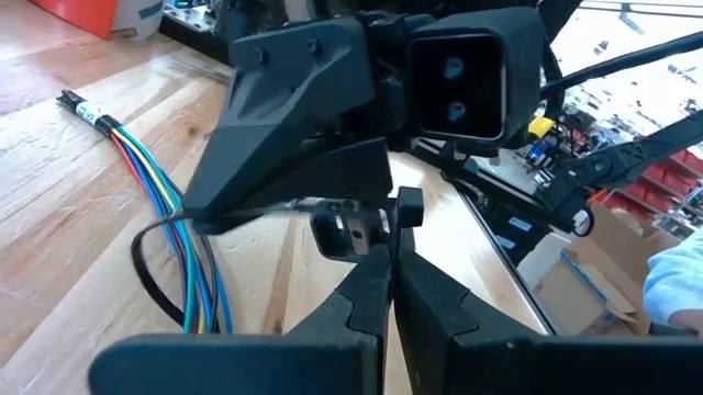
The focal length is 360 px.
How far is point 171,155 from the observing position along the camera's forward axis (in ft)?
0.79

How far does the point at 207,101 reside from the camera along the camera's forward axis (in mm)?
341

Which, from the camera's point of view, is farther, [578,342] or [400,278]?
[400,278]

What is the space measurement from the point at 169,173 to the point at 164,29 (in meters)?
0.31

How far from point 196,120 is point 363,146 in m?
0.21

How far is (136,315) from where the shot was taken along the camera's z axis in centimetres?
14.0

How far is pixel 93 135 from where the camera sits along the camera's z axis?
217 millimetres

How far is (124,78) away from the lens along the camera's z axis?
29.7 centimetres

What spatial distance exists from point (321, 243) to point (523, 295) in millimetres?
228

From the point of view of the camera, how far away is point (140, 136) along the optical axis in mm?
240

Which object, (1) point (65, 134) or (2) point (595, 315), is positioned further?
(2) point (595, 315)

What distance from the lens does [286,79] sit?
13.4cm

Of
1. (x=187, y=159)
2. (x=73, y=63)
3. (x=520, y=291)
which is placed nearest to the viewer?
(x=187, y=159)

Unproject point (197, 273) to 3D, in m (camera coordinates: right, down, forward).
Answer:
(-0.075, 0.035, 0.169)

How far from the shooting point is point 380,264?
89 mm

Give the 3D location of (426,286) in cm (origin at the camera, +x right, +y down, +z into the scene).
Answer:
(1.6, 1.9, 7.6)

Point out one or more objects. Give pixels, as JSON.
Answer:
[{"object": "cables", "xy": [198, 274]}]

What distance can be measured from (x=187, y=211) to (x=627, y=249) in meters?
2.64
